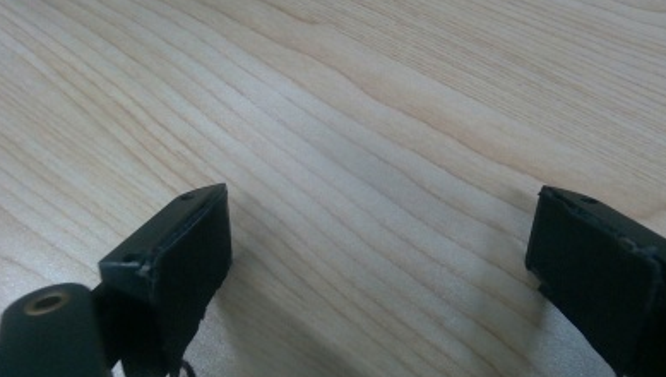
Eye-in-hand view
Tell me the distance between the camera and the spot at 23,26.
Options: 35.3 cm | 17.0 cm | 73.5 cm
17.0 cm

Answer this for the image: the spot at 151,60 closer to the camera than the spot at 553,136?
Options: No | Yes
No

nearer the camera? the spot at 223,247 or the spot at 172,331
Options: the spot at 172,331 | the spot at 223,247
the spot at 172,331

the spot at 605,263 or the spot at 283,163 nearer to camera
Options: the spot at 283,163 | the spot at 605,263
the spot at 605,263

The spot at 172,331 from the spot at 553,136, distance?
Options: 13.7 cm | 6.9 cm | 9.7 cm | 4.9 cm
13.7 cm

